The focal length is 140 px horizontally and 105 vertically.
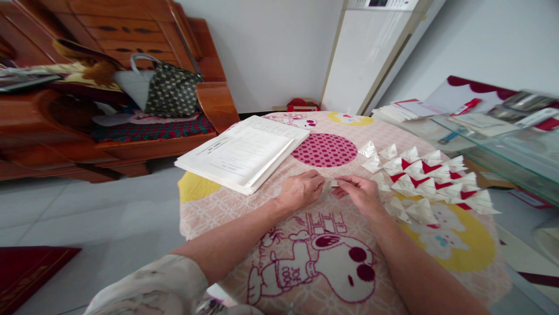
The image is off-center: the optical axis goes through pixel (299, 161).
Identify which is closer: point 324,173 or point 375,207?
point 375,207

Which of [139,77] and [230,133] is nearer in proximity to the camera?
[230,133]

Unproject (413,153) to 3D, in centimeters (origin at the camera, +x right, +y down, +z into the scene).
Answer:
(38.3, -3.6, 46.3)

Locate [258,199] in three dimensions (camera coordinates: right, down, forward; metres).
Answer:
(-0.101, 0.119, 0.327)

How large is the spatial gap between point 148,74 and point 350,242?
50.66 inches

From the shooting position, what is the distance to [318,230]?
0.29 m

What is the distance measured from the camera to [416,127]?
3.019ft

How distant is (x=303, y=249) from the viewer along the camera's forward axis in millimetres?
264

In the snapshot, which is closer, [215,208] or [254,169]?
[215,208]

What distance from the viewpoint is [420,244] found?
0.28 meters

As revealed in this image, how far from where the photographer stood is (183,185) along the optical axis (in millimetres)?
345

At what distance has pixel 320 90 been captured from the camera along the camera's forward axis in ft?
4.10

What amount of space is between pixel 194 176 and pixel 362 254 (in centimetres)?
44.9

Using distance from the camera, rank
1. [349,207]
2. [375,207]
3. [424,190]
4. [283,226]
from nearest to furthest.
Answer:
[375,207] → [283,226] → [349,207] → [424,190]

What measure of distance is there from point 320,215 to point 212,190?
0.895 feet

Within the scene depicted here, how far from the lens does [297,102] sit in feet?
4.26

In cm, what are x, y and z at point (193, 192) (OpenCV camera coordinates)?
(-25.8, 9.8, 33.1)

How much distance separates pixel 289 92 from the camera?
1.24 meters

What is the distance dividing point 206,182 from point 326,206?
311 mm

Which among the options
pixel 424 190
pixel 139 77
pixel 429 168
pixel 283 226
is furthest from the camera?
pixel 139 77

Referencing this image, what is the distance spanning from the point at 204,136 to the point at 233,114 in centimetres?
23.5

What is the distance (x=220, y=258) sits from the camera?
0.20 meters

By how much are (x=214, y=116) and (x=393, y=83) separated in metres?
1.40
